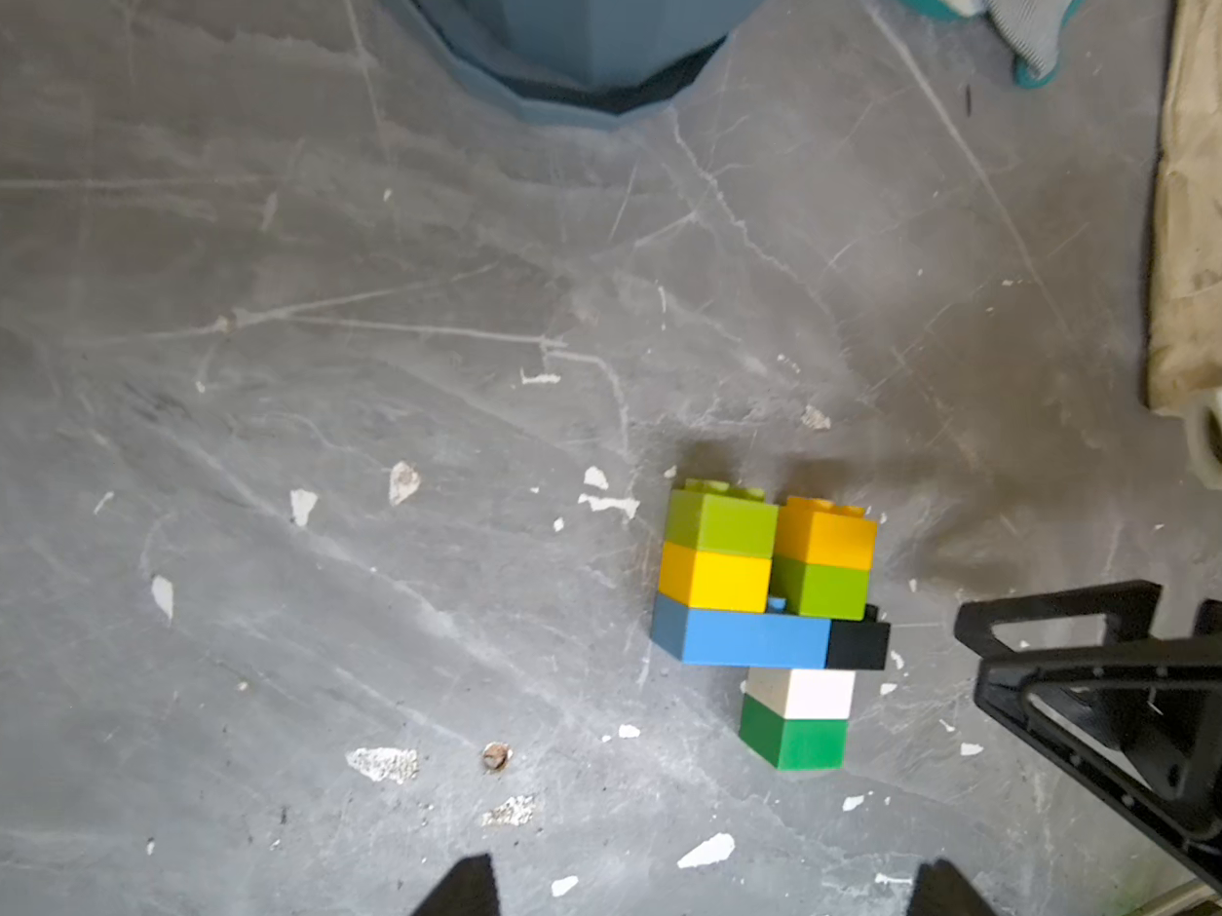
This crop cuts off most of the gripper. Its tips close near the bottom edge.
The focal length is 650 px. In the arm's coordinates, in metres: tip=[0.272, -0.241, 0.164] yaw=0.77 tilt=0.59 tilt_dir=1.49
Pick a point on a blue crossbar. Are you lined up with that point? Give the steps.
Blue crossbar: at (741, 635)
Spot straight below the gripper: (498, 647)
Offset right in the picture ~ 0.081 m
Offset up in the picture ~ 0.002 m
Picture right, in the arm's axes = (cos(yaw), sin(yaw)) = (cos(0.77), sin(0.77)) = (0.718, 0.696)
Picture up, in the arm's axes = (-sin(yaw), cos(yaw)) = (-0.696, 0.718)
Move = offset right * picture right + offset up * picture up = 0.081 * (0.718, 0.696) + 0.002 * (-0.696, 0.718) = (0.057, 0.058) m
Target = tip + move = (0.272, -0.241) + (0.057, 0.058) = (0.329, -0.183) m
Length of the move = sqrt(0.057**2 + 0.058**2) = 0.081 m
Lined up (within 0.02 m)? 0.081 >= 0.02, so no
